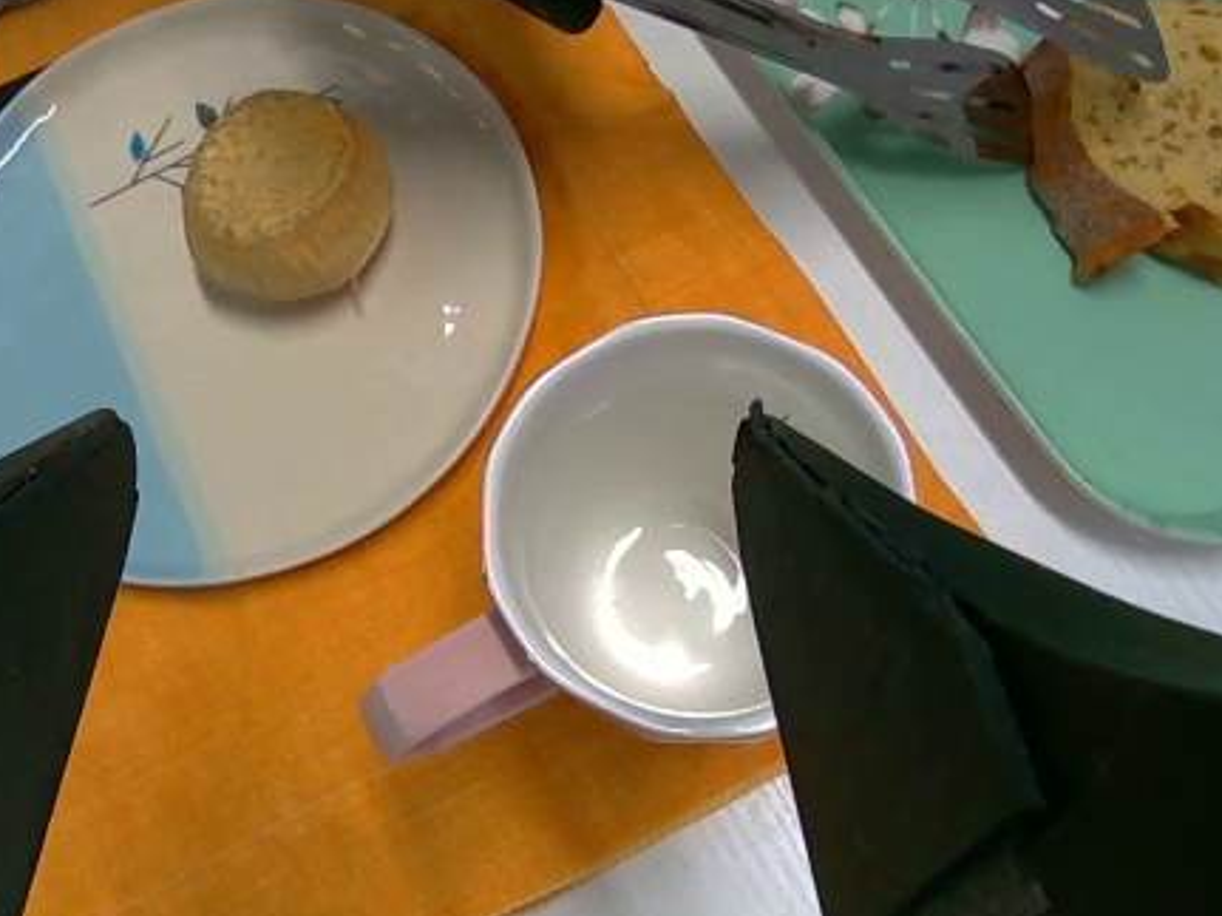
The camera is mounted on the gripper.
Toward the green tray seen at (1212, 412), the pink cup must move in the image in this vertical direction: up.
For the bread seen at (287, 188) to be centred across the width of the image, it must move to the right.
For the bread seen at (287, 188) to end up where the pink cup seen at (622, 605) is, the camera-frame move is 9.6cm right, 11.7cm down and 2.1cm back.
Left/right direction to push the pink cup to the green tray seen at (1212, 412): right.
